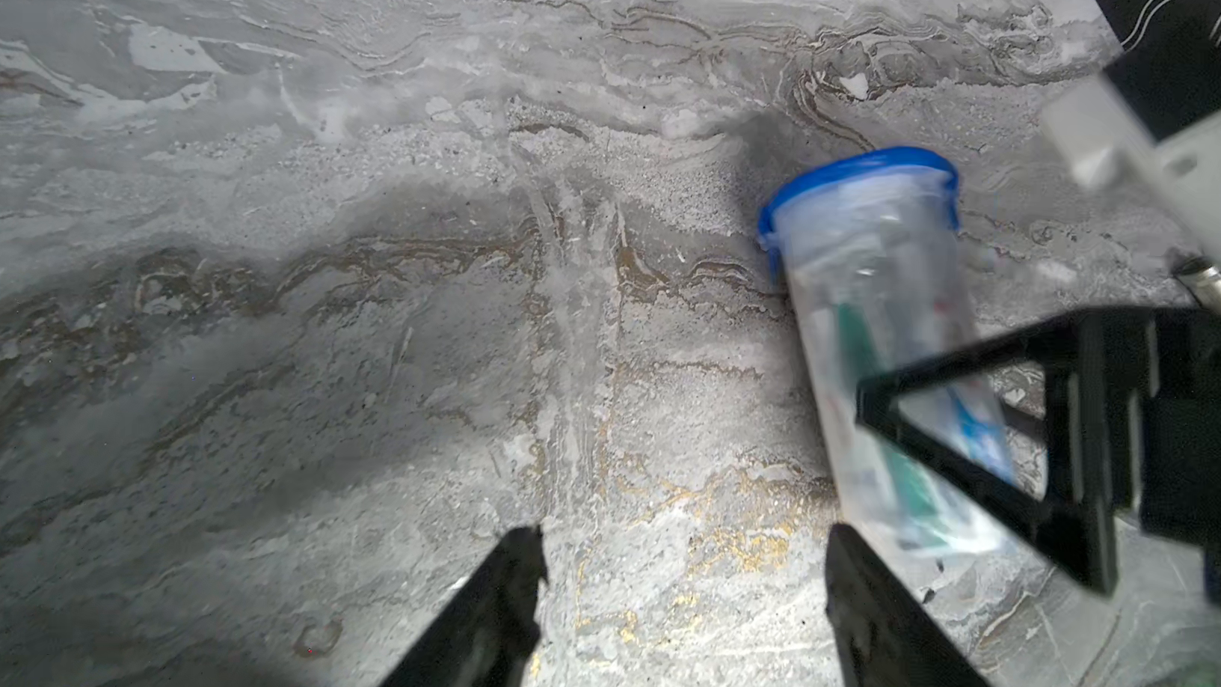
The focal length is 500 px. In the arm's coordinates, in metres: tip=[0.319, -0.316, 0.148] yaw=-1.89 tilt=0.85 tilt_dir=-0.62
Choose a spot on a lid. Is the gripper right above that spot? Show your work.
Lid: at (936, 161)
Where the gripper would land: (585, 502)
Error right in the image ≈ 0.131 m
Error up in the image ≈ 0.131 m
Image right, in the arm's axes = (cos(yaw), sin(yaw)) = (cos(-1.89), sin(-1.89)) = (-0.314, -0.949)
Image up, in the arm's axes = (-sin(yaw), cos(yaw)) = (0.949, -0.314)
Move = error right × image right + error up × image up = 0.131 × (-0.314, -0.949) + 0.131 × (0.949, -0.314) = (0.083, -0.165) m
New position = tip + move = (0.319, -0.316) + (0.083, -0.165) = (0.402, -0.481) m
Distance to move = √(0.083² + (-0.165)²) = 0.185 m
Lined up (within 0.02 m)? 0.185 ≥ 0.02, so no
